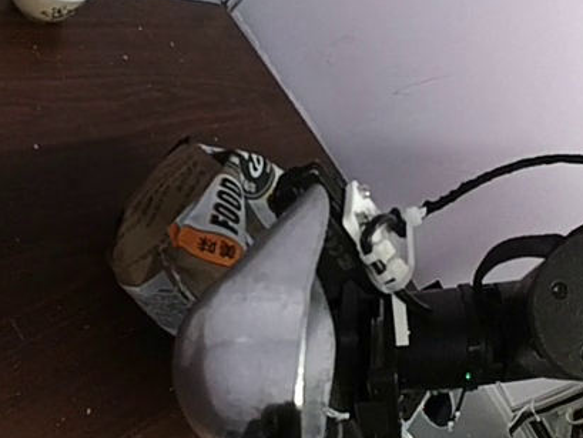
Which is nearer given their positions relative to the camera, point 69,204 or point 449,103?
point 69,204

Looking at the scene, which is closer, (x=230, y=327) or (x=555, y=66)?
(x=230, y=327)

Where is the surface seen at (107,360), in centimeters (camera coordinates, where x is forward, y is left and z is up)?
(38.9, 16.1, -12.5)

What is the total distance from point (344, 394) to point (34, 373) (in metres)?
0.253

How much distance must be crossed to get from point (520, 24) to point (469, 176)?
270mm

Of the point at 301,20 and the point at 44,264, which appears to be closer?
the point at 44,264

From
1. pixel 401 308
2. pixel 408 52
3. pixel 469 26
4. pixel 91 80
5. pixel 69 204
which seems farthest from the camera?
pixel 408 52

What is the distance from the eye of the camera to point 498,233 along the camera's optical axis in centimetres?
77.1

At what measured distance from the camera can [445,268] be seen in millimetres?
834

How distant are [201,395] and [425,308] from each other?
161mm

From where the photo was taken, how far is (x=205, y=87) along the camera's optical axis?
2.304 ft

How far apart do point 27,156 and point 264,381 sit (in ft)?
1.434

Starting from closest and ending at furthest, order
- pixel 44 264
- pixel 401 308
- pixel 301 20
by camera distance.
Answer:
pixel 401 308, pixel 44 264, pixel 301 20

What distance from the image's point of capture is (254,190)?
0.306 metres

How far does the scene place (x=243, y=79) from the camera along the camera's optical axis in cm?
78.9

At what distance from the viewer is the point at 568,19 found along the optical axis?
0.624 metres

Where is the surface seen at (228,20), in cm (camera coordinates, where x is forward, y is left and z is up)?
(87.3, 12.3, 38.4)

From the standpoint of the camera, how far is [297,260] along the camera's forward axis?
11.3 centimetres

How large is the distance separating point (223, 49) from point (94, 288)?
0.528 m

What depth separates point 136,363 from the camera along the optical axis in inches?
15.98

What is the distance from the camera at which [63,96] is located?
19.73 inches

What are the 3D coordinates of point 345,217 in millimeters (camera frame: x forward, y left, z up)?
(203, -23, 1)

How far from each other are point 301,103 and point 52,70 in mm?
519
